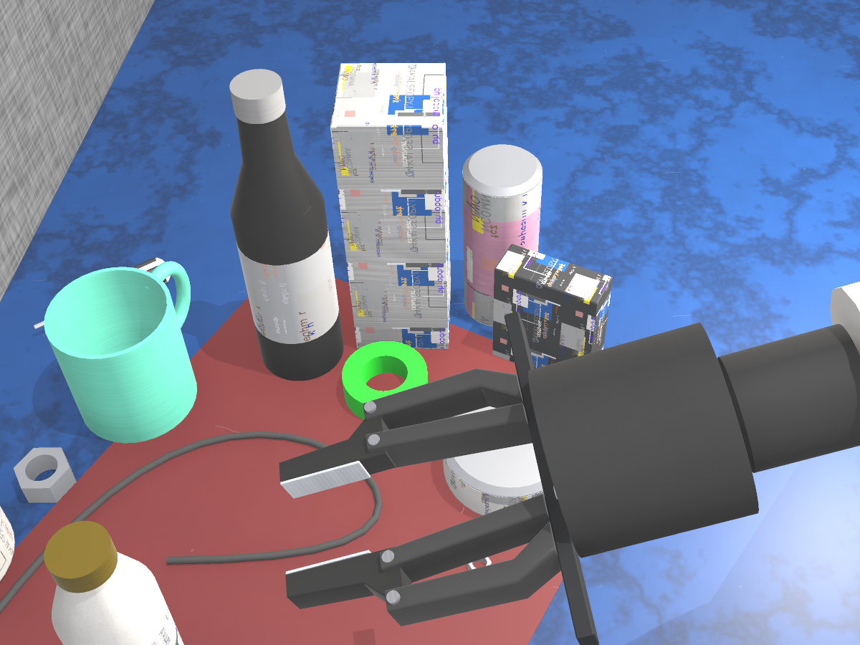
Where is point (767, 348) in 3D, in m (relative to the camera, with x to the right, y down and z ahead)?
(0.116, 0.009, 0.373)

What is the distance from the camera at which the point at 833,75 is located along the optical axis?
100.1 centimetres

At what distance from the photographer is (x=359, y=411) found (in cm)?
74.2

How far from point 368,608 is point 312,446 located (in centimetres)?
12.6

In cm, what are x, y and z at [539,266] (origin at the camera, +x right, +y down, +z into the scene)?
(7.2, -3.7, 71.8)

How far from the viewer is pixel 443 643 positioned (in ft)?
2.08

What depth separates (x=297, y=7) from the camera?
110.8 cm

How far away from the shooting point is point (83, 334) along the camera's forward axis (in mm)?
748

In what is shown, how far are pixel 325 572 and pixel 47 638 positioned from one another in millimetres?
334

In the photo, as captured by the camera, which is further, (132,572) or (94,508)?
(94,508)

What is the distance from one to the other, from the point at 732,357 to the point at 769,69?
0.71 m

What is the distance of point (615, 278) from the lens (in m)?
0.83

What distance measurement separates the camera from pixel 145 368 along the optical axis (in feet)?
2.28

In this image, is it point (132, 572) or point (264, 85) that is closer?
point (132, 572)

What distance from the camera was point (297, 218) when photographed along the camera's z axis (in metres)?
0.67

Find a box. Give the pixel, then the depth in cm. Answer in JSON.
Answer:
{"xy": [395, 200], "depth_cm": 68.4}

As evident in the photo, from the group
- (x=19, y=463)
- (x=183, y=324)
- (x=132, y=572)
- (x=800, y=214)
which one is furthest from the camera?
(x=800, y=214)

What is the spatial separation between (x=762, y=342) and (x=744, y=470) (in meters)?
0.46
